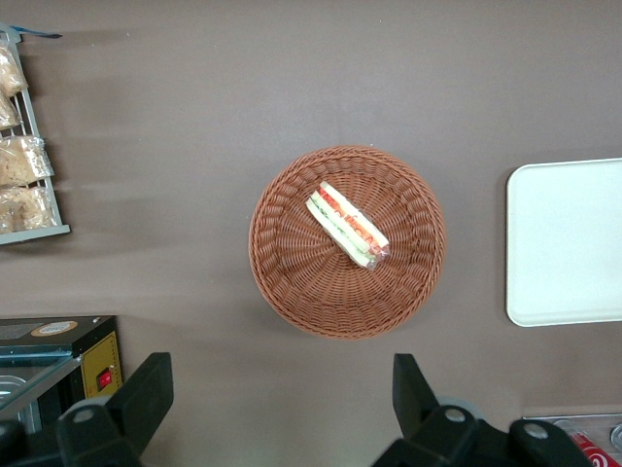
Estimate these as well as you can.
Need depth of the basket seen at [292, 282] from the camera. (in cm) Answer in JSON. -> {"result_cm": 61.2}
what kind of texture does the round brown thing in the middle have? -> a woven wicker texture
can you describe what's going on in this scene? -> a wrapped sandwich sits in a round wicker basket on a plain grey surface, with a white tray off to the right. on the left there's a rack holding clear packages of bread-like food, and below it a black and yellow machine with a red switch. dark gripper parts poke in along the bottom, and part of a red can-like item shows in the lower right corner.
